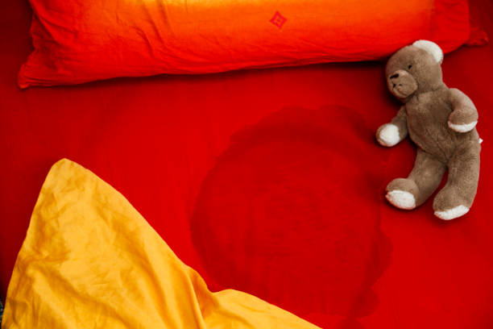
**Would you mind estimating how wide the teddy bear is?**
0.5 feet.

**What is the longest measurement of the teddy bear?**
1.0 feet.

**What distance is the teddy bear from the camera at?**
4.0 feet.

